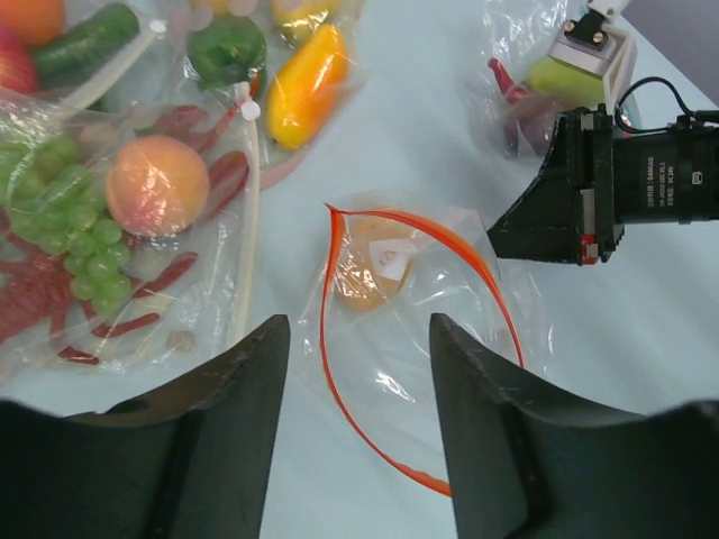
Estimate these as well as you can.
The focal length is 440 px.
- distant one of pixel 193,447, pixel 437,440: pixel 437,440
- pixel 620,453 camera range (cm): 4.5
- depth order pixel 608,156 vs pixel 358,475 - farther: pixel 358,475
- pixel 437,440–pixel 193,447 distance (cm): 31.8
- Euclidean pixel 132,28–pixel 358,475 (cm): 43.0
